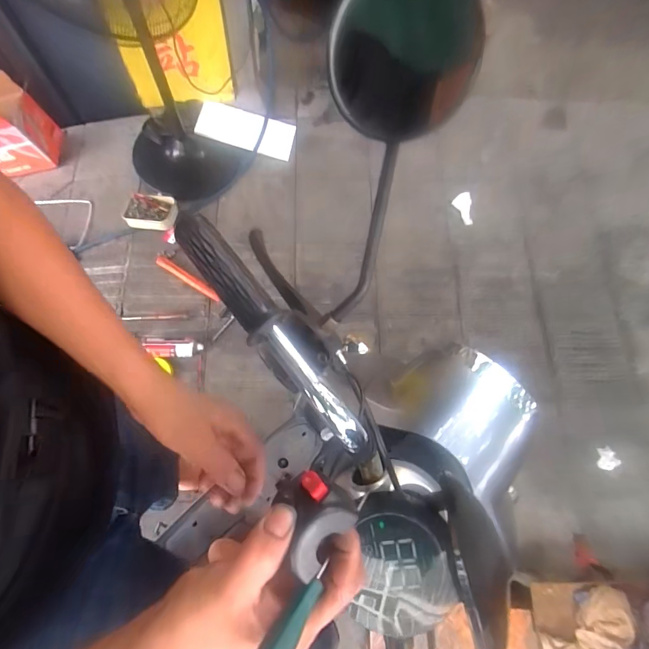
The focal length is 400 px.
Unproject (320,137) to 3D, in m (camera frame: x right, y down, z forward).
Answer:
(-0.013, -0.711, 1.507)

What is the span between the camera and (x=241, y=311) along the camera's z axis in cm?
134.6

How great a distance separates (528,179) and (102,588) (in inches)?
67.68

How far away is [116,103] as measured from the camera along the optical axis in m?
1.535

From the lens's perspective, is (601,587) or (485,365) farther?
(601,587)

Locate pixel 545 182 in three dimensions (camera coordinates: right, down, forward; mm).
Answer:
(847, -547, 1526)

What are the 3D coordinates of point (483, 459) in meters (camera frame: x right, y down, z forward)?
(0.181, 0.154, 0.451)

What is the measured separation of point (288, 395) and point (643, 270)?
53.94 inches

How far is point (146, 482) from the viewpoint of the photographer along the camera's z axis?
0.627 m

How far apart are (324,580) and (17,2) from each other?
6.232 ft

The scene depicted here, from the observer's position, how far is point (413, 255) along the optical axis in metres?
1.418

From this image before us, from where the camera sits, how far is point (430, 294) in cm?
141.4

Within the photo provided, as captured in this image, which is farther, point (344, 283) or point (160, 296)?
point (344, 283)

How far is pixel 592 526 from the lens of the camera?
48.85 inches

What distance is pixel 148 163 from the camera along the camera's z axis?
1573 millimetres

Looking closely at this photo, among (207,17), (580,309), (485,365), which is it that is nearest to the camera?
(485,365)

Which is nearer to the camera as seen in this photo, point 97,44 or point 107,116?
point 97,44

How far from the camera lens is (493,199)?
1.518 meters

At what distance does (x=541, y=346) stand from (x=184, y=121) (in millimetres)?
1525

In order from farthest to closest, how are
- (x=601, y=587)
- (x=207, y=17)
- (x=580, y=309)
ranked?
(x=580, y=309), (x=207, y=17), (x=601, y=587)

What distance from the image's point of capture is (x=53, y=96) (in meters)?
1.581

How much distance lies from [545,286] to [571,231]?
0.834 ft

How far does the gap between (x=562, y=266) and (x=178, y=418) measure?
4.967ft
